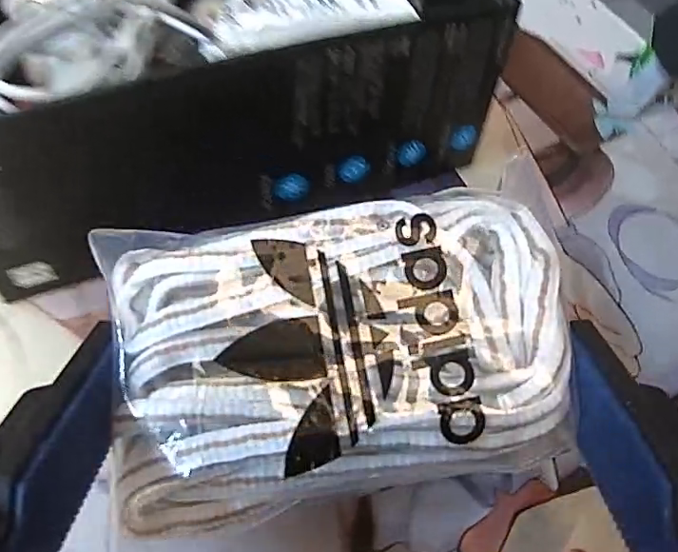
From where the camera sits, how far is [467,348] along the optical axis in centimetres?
10.6

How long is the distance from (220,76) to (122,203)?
0.157ft

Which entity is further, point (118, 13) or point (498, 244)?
point (118, 13)

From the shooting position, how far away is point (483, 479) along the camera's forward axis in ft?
0.505

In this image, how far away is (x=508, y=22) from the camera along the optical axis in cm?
15.7

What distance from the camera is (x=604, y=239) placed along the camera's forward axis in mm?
201

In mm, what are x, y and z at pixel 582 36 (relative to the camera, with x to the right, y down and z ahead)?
(131, -123, 272)

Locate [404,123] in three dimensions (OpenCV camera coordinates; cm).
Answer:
(2.0, -4.7, 17.5)

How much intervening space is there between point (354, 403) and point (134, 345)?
41 mm

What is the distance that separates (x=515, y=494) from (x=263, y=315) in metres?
0.096

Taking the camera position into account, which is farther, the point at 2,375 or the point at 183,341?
the point at 2,375

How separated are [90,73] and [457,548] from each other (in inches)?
6.92

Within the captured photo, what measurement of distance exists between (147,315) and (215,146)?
63mm

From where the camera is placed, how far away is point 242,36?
6.37 inches

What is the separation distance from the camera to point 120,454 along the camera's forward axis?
10.1cm

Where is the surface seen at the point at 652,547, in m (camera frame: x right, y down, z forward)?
(0.043, 0.041, 0.069)

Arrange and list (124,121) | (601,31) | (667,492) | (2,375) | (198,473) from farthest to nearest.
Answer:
(601,31) > (2,375) > (124,121) > (198,473) > (667,492)

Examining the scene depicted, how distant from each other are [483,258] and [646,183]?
5.86 inches

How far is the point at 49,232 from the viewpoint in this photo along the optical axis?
15.1 cm

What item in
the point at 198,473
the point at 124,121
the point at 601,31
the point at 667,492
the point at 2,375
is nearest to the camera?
the point at 667,492

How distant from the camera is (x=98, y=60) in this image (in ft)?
0.551

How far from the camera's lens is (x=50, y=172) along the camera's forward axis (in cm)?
13.4

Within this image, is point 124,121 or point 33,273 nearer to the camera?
point 124,121
